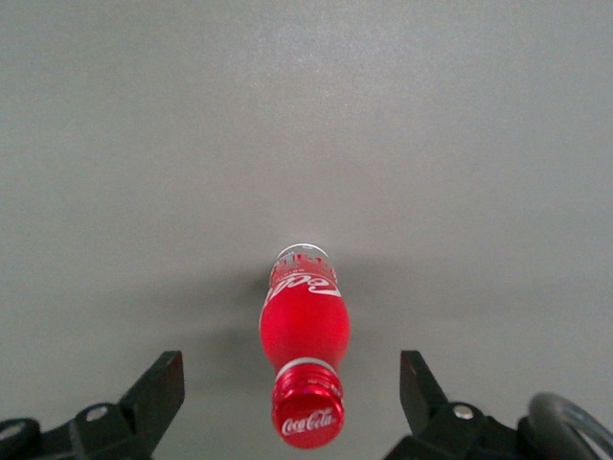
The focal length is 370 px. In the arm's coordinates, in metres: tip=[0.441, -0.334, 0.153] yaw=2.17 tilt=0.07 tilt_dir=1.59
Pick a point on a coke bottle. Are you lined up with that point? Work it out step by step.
Coke bottle: pixel (303, 318)
Spot straight below the gripper: (287, 357)
Error right in the image ~ 0.008 m
Error up in the image ~ 0.009 m
Image right, in the arm's axes = (cos(yaw), sin(yaw)) = (cos(2.17), sin(2.17)) = (-0.564, 0.826)
Image up, in the arm's axes = (-sin(yaw), cos(yaw)) = (-0.826, -0.564)
Move = error right * image right + error up * image up = 0.008 * (-0.564, 0.826) + 0.009 * (-0.826, -0.564) = (-0.012, 0.002) m
New position = tip + move = (0.441, -0.334) + (-0.012, 0.002) = (0.429, -0.332) m
Length of the move = sqrt((-0.012)**2 + 0.002**2) = 0.012 m
Lined up (within 0.02 m)? 0.012 < 0.02, so yes
